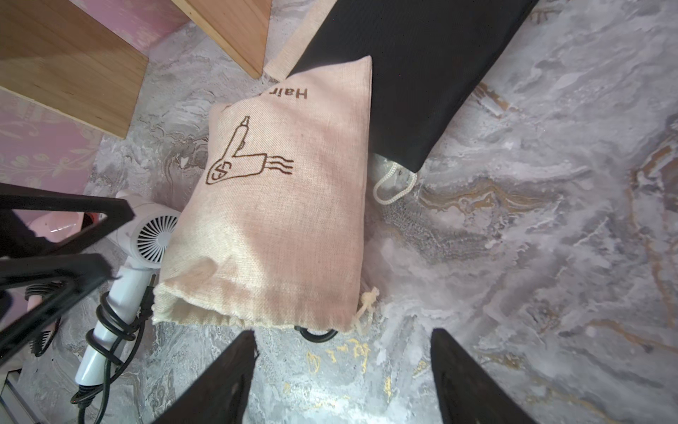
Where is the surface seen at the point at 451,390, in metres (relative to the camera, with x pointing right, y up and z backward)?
(0.038, -0.058, -0.080)

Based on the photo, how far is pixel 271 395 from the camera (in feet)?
0.692

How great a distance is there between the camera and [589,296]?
13.6 cm

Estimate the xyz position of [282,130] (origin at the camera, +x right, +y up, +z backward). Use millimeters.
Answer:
(-45, 57, -188)

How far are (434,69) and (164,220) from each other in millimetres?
322

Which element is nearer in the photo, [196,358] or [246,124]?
[246,124]

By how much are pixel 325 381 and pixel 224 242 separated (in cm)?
13.4

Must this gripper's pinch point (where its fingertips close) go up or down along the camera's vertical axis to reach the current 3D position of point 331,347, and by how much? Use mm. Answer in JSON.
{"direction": "down", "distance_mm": 57}

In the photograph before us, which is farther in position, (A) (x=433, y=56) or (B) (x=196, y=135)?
(B) (x=196, y=135)

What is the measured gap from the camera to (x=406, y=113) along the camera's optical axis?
18.3 centimetres

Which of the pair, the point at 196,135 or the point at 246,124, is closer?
the point at 246,124

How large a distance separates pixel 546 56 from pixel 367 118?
0.448ft

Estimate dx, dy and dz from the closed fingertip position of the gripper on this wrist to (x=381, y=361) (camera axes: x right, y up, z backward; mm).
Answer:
(31, -56, -83)

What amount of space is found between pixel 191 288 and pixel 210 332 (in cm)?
16.6

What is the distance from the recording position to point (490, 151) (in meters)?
0.178

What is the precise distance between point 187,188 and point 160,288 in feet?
0.838

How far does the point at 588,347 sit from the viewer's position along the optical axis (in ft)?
0.433

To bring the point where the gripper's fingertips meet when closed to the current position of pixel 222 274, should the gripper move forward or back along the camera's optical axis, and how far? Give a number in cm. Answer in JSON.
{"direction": "forward", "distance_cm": 4.3}

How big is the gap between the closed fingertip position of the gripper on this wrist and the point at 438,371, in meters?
0.037

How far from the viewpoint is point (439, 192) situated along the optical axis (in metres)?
0.188

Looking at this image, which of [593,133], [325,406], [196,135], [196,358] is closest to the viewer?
[593,133]

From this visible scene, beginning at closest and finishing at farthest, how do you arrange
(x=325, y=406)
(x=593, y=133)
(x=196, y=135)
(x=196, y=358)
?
1. (x=593, y=133)
2. (x=325, y=406)
3. (x=196, y=358)
4. (x=196, y=135)

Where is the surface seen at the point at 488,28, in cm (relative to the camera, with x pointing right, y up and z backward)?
(10.7, 11.9, -16.9)

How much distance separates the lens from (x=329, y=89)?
8.57 inches

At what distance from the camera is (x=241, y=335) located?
87 mm

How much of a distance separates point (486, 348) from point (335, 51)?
0.906 ft

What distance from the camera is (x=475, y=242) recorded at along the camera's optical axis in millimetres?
169
